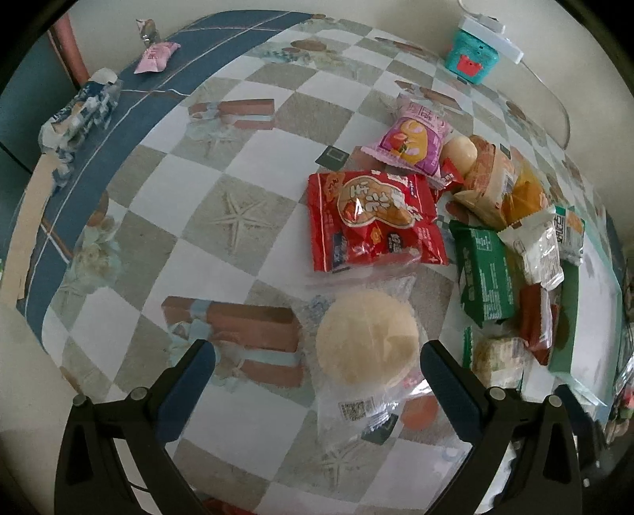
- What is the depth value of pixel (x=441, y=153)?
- 0.176 m.
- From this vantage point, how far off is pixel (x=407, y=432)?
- 0.136 m.
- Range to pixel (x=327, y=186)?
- 0.157 m.
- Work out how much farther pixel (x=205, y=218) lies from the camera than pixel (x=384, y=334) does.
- 0.051 m.
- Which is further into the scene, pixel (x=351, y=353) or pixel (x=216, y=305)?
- Pixel (x=216, y=305).
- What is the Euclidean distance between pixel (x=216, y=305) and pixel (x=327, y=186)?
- 0.108 m.
